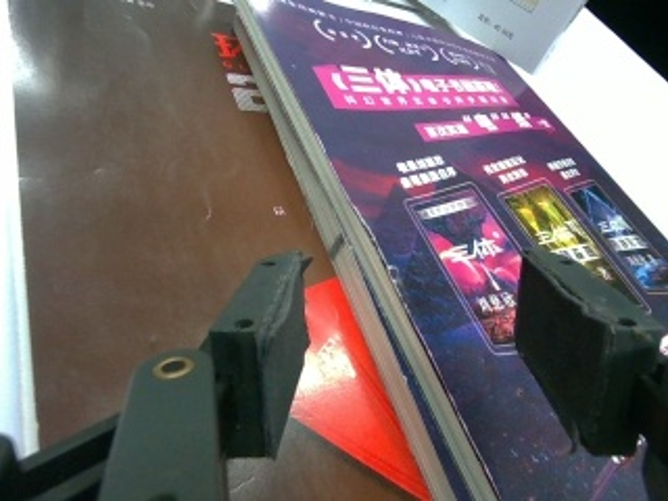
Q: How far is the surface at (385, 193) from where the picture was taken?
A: 14.2 cm
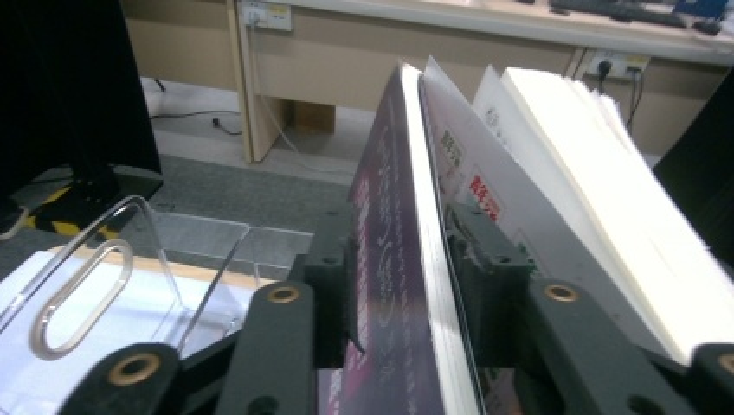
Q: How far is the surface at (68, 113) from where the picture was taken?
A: 116.6 cm
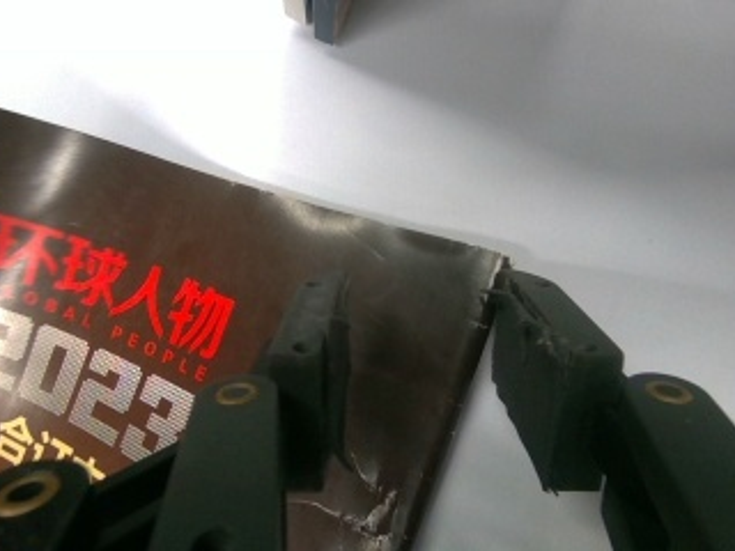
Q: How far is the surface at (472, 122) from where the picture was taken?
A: 12.2 cm
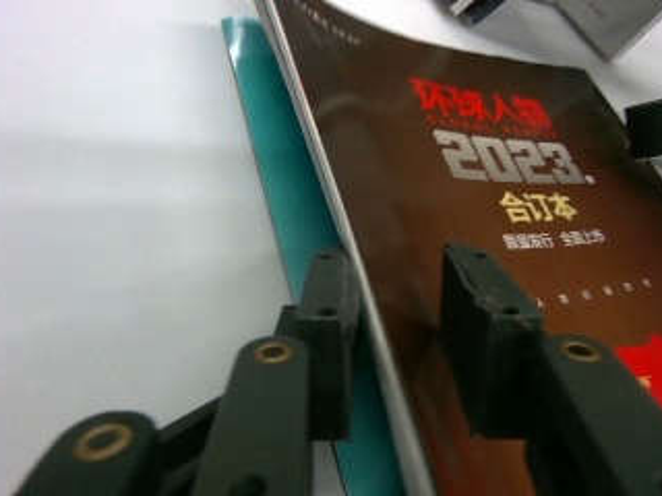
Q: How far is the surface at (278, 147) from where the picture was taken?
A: 14.3 cm
